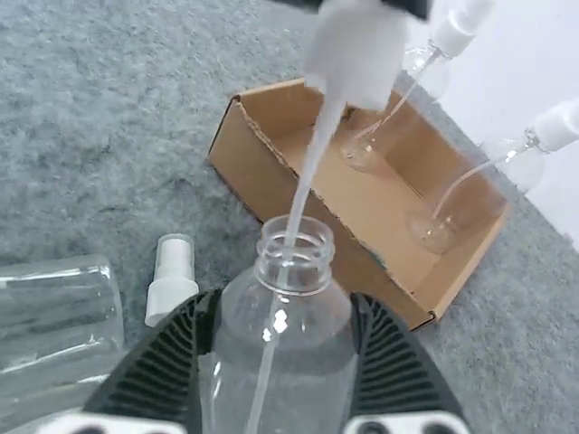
**Question:** Which object lies further away from the lens, point <195, 14> or point <468, 400>?
**Answer:** point <195, 14>

**Question:** Which has the lower depth value, point <68, 325> or point <106, 142>?
**Answer:** point <68, 325>

**Question:** Kindly provide the distance between point <195, 14> and point <251, 134>. In inches, please.
**Answer:** 7.6 inches

**Question:** So which is further, point <251, 134> or point <393, 204>?
**Answer:** point <393, 204>

**Question:** Can you estimate how far point <393, 204> is from point <106, 142> in inches?
**Answer:** 8.3 inches

**Question:** Give me the range from the camera to point <61, 400>. In inches, please.
**Answer:** 6.3 inches

**Question:** Point <468, 400> is how far from point <61, 400> in inches?
**Answer:** 8.8 inches

